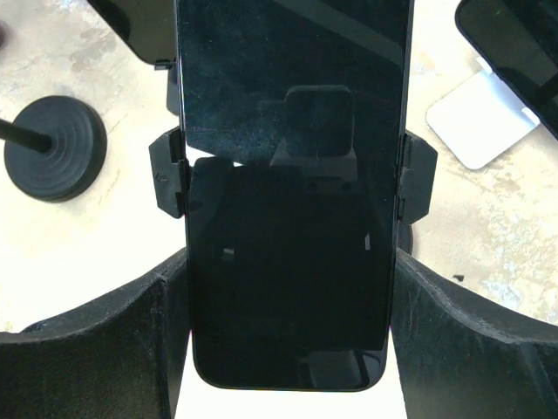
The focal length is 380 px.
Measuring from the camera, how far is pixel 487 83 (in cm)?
31.4

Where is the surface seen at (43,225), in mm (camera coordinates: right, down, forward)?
(-246, 17, 403)

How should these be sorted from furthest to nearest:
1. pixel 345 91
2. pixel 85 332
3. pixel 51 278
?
pixel 51 278 > pixel 345 91 > pixel 85 332

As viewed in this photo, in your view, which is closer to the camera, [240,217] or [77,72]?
[240,217]

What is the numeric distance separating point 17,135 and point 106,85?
100 millimetres

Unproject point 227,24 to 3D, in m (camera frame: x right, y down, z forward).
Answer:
(-0.015, -0.055, 0.113)

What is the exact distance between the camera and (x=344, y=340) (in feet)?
0.422

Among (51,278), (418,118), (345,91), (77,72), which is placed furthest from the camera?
(77,72)

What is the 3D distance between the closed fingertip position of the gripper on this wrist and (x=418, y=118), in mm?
238

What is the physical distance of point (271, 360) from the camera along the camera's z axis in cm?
13.2

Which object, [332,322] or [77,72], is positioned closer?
[332,322]

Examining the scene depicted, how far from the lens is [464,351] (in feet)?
0.247

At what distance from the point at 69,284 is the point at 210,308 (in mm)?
322

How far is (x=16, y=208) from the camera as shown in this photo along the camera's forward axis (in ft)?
1.357

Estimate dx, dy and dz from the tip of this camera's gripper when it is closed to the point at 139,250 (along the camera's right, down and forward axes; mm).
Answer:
(-140, 23, 225)

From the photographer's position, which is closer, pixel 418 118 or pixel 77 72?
pixel 418 118

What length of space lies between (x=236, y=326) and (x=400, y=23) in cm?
10.9

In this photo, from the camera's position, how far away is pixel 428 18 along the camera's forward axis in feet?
1.115

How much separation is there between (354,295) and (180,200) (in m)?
0.065

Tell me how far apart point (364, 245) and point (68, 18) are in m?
0.462

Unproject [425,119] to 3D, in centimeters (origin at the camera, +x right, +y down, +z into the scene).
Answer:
(13.0, -7.9, 32.9)

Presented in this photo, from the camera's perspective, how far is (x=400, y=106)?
4.50 inches

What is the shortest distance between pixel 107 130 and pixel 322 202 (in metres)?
0.349

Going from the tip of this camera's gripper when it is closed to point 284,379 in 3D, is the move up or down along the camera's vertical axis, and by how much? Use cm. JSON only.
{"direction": "down", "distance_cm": 4.3}

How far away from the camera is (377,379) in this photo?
131mm

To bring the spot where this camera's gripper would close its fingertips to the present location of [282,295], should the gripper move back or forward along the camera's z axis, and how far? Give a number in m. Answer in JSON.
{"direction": "back", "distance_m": 0.022}

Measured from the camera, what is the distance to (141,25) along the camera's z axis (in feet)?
1.012
